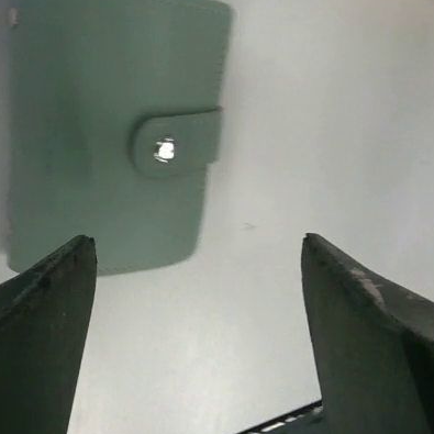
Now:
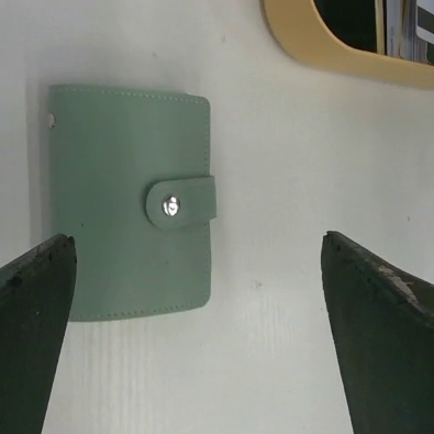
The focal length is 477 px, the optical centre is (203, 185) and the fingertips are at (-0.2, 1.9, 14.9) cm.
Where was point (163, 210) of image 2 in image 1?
[154, 154]
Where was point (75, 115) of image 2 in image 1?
[48, 17]
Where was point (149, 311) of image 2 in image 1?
[125, 268]
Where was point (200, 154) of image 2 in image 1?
[209, 81]
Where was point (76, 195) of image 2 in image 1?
[44, 127]
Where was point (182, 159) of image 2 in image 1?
[186, 88]
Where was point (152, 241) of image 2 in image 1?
[136, 190]
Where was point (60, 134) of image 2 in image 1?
[27, 41]
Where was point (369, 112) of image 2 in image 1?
[416, 33]
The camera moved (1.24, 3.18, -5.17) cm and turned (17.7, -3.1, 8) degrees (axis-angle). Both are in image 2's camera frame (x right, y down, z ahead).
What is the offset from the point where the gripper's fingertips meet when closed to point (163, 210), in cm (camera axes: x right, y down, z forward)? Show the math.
Same point in image 1: (154, 154)
Lens distortion: small
Without the rotation = (154, 154) rotated by (-17.7, 3.1, -8) degrees = (186, 309)
Shift in y = 309 - 210 = 99 px
Pixels from centre = 309 - 185 = 124 px
Depth = (focal length * move down - pixels from centre * move ahead) / shift = (477 * 3.18 - 124 * (-5.17)) / 99 = (1516.86 - (-641.08)) / 99 = 2157.94 / 99 = 21.8 cm
Right of the camera = (x - centre x) * depth / focal length = (163 - 203) * 21.8 / 477 = -1.8 cm
Down from the camera = (y - centre y) * depth / focal length = (210 - 185) * 21.8 / 477 = 1.1 cm
From the fingertips = (right, down, depth) - fingertips = (-1.8, 1.1, 21.8) - (-0.2, 1.9, 14.9) = (-1.6, -0.8, 6.9) cm
Would the fingertips close on that exact spot? no
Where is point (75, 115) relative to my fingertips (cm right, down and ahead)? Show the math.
Same point in image 1: (48, 17)
Lens distortion: small
Without the rotation = (48, 17) rotated by (-17.7, 3.1, -8) degrees = (73, 191)
Shift in y = 191 - 115 = 76 px
Pixels from centre = 191 - 185 = 6 px
Depth = (focal length * move down - pixels from centre * move ahead) / shift = (477 * 3.18 - 6 * (-5.17)) / 76 = (1516.86 - (-31.02)) / 76 = 1547.88 / 76 = 20.4 cm
Right of the camera = (x - centre x) * depth / focal length = (75 - 203) * 20.4 / 477 = -5.5 cm
Down from the camera = (y - centre y) * depth / focal length = (115 - 185) * 20.4 / 477 = -3.0 cm
From the fingertips = (right, down, depth) - fingertips = (-5.5, -3.0, 20.4) - (-0.2, 1.9, 14.9) = (-5.3, -4.9, 5.5) cm
Would the fingertips close on that exact spot? no
